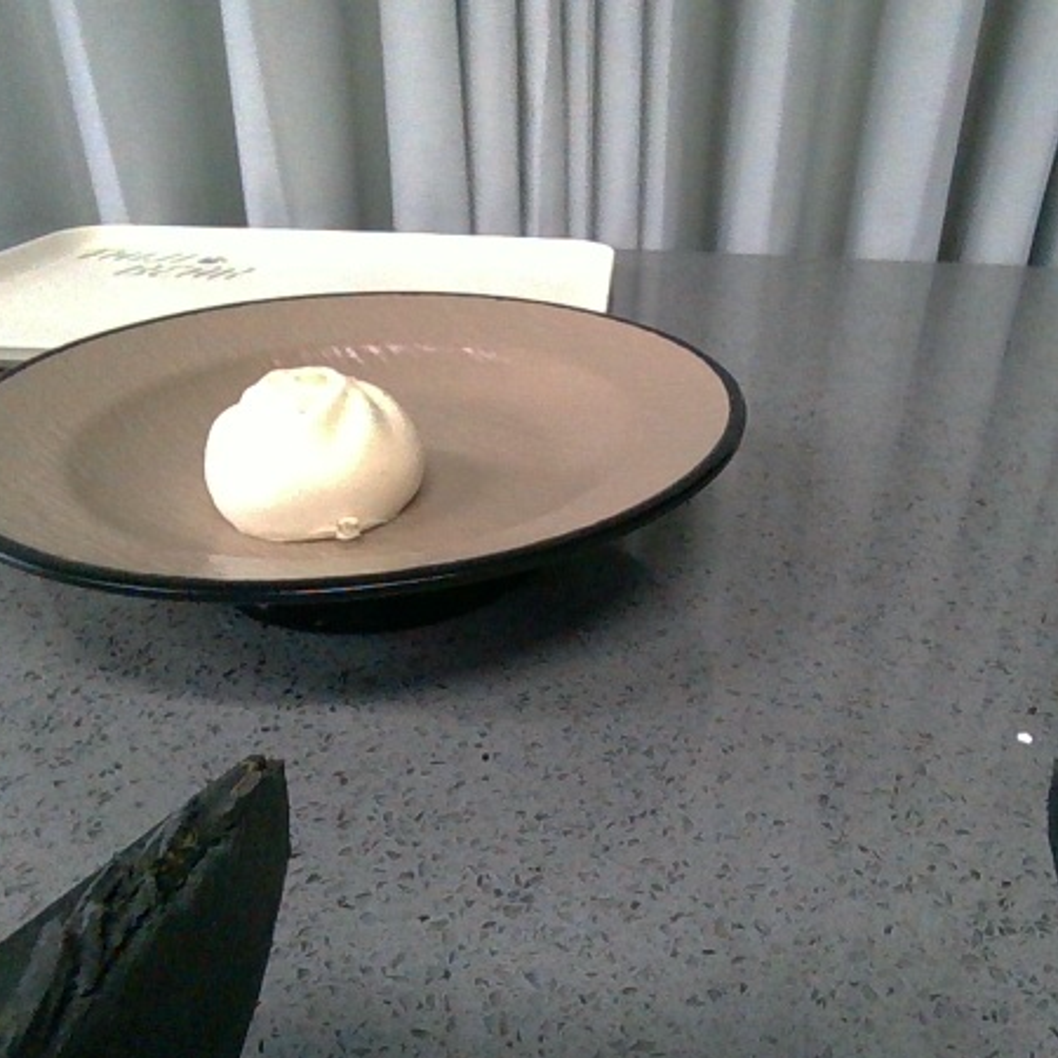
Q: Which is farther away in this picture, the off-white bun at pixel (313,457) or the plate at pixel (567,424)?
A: plate
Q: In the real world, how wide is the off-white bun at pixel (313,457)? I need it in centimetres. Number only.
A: 6
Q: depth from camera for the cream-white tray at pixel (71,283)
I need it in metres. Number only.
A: 0.58
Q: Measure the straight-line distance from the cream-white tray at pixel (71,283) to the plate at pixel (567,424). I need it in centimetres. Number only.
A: 43
